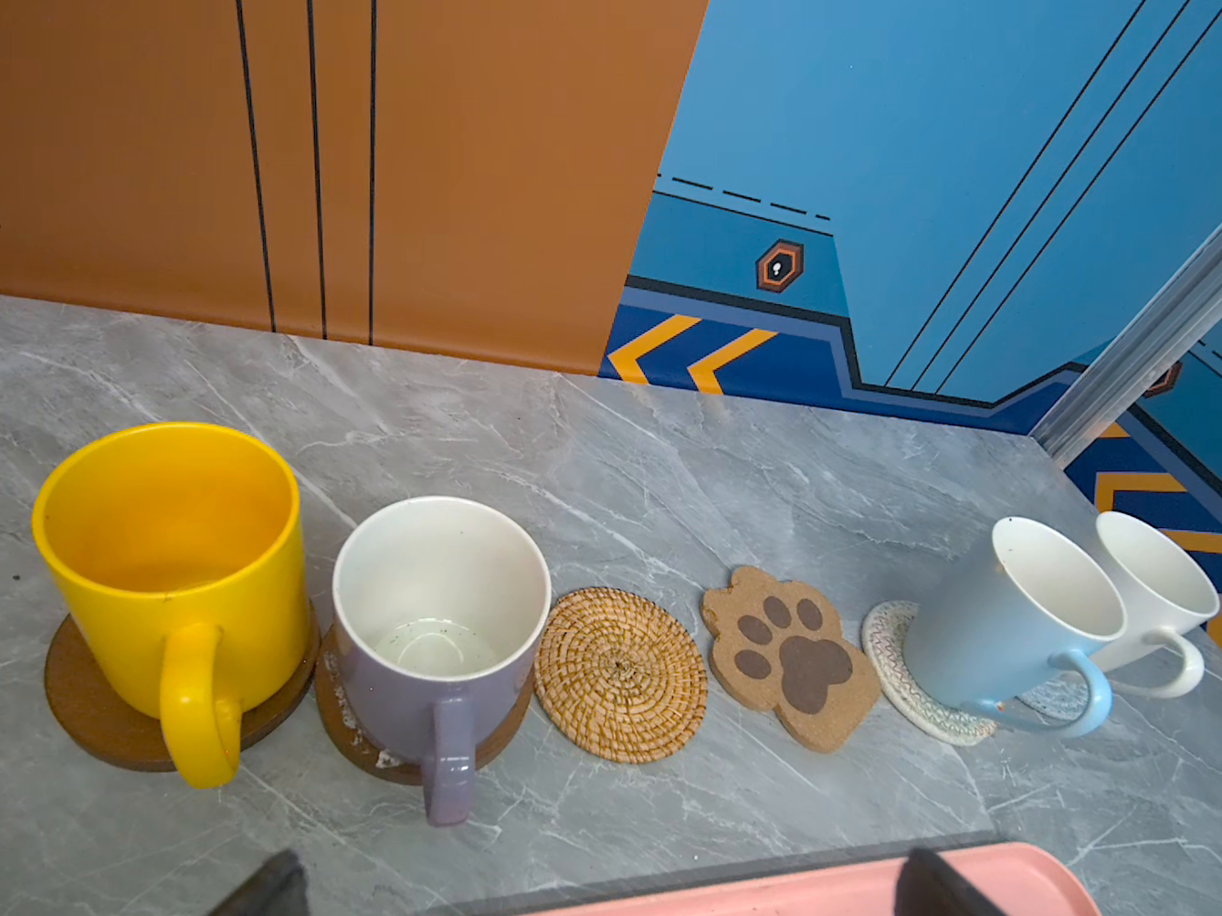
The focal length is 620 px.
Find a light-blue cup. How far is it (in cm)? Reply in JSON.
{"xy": [1024, 606], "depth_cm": 33.6}
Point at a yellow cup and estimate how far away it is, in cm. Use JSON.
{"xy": [165, 511], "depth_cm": 26.2}
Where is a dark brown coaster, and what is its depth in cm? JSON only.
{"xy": [105, 724], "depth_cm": 26.1}
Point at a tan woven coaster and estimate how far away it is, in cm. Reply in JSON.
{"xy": [616, 664], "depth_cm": 36.1}
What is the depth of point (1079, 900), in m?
0.34
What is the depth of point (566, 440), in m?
0.48
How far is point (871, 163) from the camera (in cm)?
49.5
